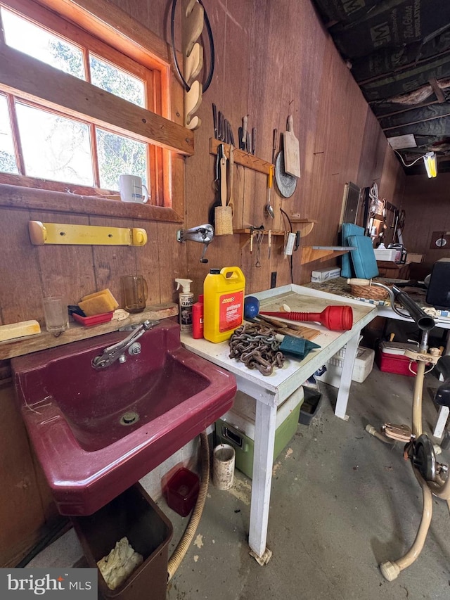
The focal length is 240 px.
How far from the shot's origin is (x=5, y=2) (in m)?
0.66

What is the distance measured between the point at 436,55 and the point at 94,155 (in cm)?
339

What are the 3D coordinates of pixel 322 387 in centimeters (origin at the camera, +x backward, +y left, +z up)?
(-216, -87, -78)

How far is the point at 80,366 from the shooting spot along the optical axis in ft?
2.37

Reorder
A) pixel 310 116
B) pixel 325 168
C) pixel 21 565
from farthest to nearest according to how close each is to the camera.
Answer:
pixel 325 168, pixel 310 116, pixel 21 565

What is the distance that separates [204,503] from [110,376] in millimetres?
853

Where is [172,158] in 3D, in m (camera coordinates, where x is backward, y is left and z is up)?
(-1.01, 0.22, 0.59)

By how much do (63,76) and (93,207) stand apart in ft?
1.12

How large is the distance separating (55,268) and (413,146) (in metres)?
5.70

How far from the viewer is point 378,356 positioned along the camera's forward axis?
8.36 feet

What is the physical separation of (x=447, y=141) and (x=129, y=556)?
632 cm

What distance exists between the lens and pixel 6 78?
0.60m

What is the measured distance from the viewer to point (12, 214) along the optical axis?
0.69m

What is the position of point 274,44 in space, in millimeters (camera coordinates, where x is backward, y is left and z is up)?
(-1450, -298, 1536)

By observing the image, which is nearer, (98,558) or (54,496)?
(54,496)

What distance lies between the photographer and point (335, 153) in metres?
2.40

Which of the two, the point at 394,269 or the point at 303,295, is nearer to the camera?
the point at 303,295

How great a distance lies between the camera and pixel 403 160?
4.84 metres

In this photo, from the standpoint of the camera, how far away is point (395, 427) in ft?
4.69

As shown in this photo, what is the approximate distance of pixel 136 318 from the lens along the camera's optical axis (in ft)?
3.02

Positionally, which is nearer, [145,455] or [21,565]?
[145,455]

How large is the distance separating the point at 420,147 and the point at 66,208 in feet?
19.0

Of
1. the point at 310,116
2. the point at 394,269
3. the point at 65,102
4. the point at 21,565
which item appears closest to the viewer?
the point at 65,102
